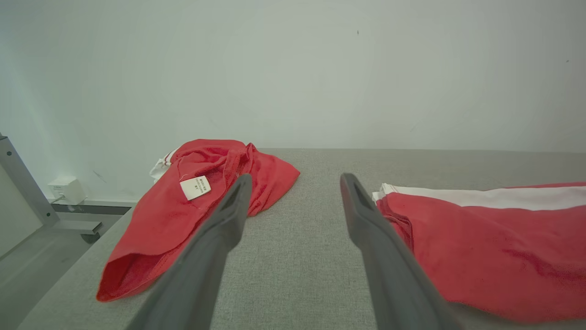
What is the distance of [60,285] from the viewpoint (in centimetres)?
23.9

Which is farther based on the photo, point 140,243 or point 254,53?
point 254,53

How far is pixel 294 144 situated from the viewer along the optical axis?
2.238 feet

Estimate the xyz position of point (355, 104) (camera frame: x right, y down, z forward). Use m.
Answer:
(0.169, -0.197, 0.619)

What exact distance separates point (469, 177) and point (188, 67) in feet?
2.299

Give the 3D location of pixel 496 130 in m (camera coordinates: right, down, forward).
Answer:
(0.589, -0.128, 0.626)

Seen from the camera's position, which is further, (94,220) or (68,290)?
(94,220)

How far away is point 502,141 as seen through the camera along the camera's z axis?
2.090 ft

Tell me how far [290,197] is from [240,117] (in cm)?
41.2

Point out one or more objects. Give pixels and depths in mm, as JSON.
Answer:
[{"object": "white box", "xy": [66, 190], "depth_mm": 761}]

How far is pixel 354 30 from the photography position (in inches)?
21.26

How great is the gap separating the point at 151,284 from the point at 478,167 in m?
0.531

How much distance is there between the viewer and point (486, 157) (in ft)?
1.442

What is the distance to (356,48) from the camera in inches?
21.94

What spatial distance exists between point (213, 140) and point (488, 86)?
71.7 centimetres

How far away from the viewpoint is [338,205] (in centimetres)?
31.2

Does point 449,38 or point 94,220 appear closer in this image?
point 449,38

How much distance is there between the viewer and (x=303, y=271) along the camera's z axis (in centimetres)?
23.3
